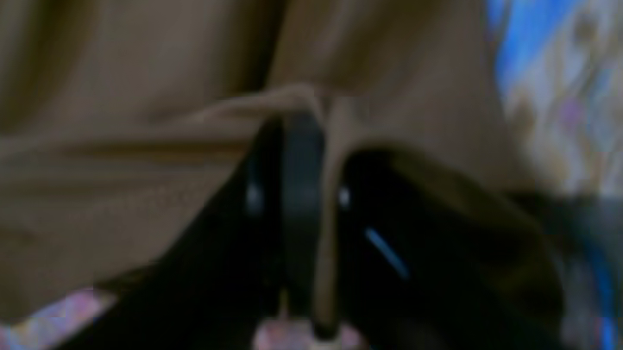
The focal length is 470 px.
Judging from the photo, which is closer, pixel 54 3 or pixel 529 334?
pixel 529 334

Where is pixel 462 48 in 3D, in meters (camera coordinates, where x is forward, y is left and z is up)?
(0.158, -0.050, 0.042)

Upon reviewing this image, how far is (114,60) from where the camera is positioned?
6.73 inches

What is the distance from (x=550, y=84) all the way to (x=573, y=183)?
3.5 centimetres

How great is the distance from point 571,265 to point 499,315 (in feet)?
0.421

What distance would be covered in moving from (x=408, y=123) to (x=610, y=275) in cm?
9.1

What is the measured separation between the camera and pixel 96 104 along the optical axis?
6.76 inches

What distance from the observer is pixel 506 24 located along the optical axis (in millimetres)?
162

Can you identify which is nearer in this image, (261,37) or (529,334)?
(529,334)

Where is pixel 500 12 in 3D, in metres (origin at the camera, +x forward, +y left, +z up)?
(0.162, -0.064, 0.055)

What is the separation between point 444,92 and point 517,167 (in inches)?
1.48

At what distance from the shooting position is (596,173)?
0.164 m

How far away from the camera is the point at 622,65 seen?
16.0 cm

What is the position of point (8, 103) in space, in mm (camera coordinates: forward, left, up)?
(176, 112, 27)

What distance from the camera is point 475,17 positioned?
0.524 feet

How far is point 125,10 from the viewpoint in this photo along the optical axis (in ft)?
0.559

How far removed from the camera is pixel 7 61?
6.87 inches

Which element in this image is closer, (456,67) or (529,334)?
(529,334)

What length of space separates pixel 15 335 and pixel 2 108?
0.291 ft

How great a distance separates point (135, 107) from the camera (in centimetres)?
16.8

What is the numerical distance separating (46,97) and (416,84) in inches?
5.28
